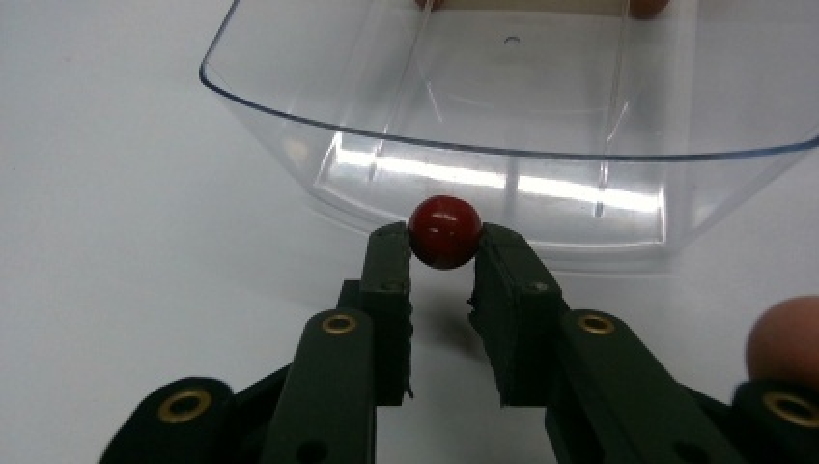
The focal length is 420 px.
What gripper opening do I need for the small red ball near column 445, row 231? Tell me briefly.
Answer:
1.5 cm or so.
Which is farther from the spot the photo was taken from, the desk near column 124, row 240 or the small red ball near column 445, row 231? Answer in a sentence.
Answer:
It's the desk.
